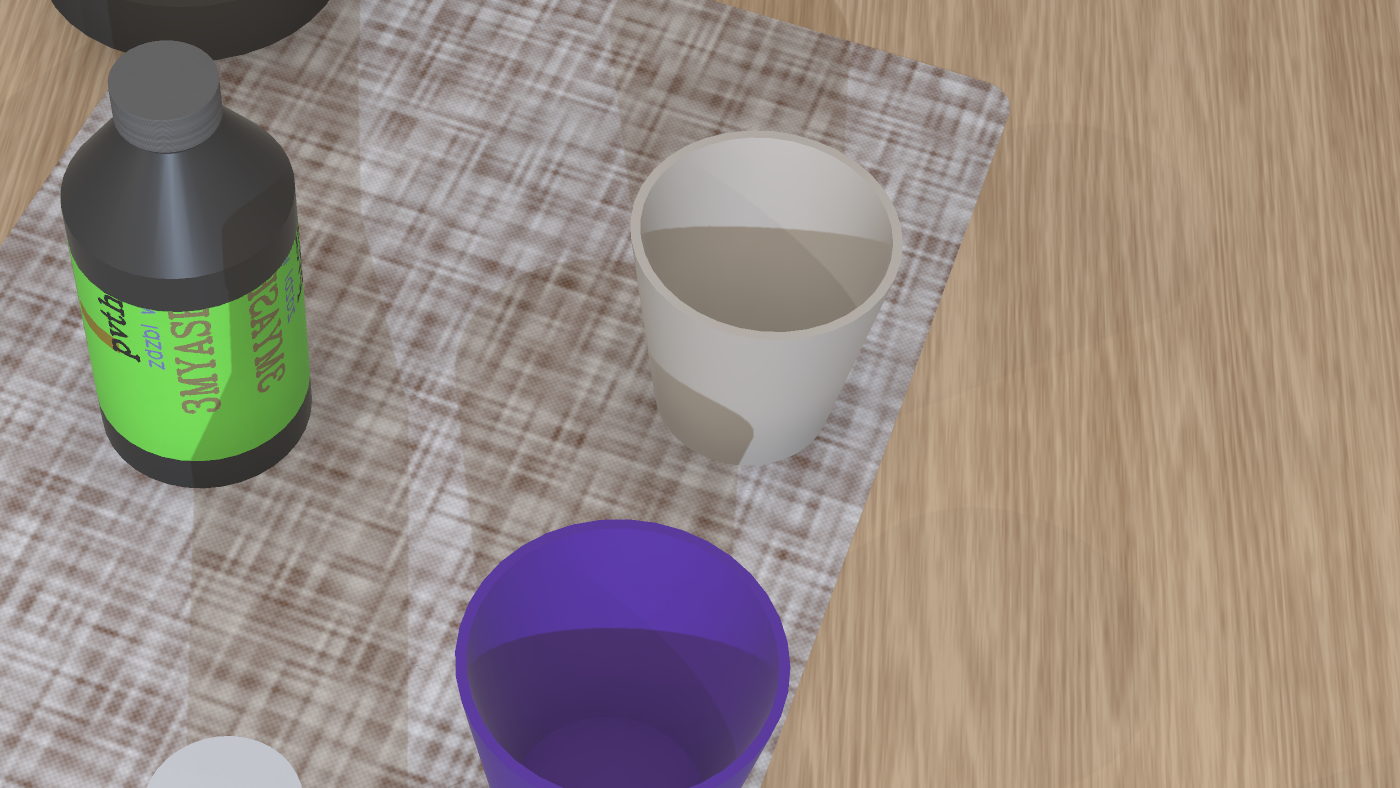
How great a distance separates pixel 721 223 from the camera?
806 mm

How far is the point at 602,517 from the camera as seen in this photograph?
2.602 ft

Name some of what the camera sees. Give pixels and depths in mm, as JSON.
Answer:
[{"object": "bottle", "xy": [188, 275], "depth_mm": 705}]

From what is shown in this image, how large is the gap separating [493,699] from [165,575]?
131 mm

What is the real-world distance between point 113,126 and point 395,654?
178 millimetres

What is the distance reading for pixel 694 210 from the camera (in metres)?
0.796

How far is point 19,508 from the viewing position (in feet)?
2.554

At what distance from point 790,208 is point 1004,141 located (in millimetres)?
134

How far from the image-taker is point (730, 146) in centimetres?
78.4

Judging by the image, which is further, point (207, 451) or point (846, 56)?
point (846, 56)

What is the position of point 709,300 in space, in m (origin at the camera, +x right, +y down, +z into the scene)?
(0.003, -0.031, 0.827)

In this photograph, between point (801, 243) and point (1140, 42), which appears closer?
point (801, 243)

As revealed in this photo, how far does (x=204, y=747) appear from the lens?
1.565ft

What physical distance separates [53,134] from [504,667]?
0.293 meters

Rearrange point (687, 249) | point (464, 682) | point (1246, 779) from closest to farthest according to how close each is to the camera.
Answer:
point (464, 682) < point (1246, 779) < point (687, 249)

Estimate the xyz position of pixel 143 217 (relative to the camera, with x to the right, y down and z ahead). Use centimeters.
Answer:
(-15.5, -4.9, 69.9)

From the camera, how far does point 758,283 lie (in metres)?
0.826

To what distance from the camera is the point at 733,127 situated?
0.897 meters
